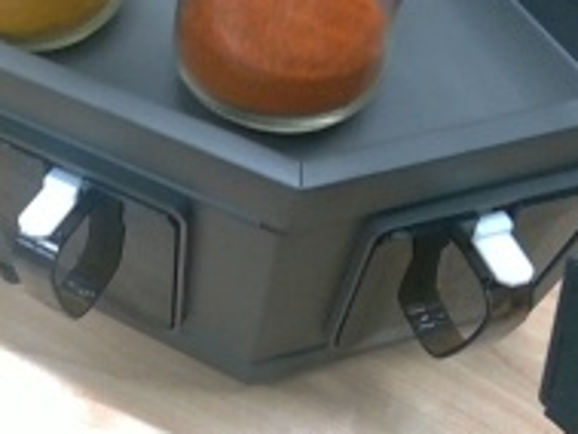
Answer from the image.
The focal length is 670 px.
Input: Say the depth of the spot at (512, 264).
Output: 205 mm
Input: Say the depth of the spot at (438, 145).
Output: 182 mm
Input: Say the depth of the spot at (47, 227).
Output: 188 mm
